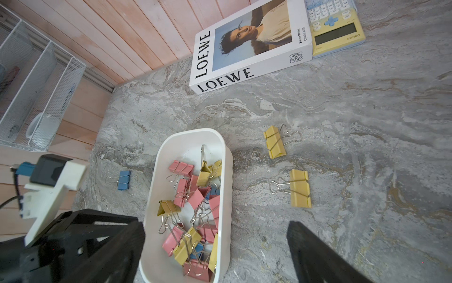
the white storage box at (160, 269) relative offset (hand frame) = Left by 102mm; down by 236mm; forward by 94mm.
the yellow clip at (167, 207) L/R = Left.
measured fingertip distance to the pink binder clip at (214, 201) = 181mm.
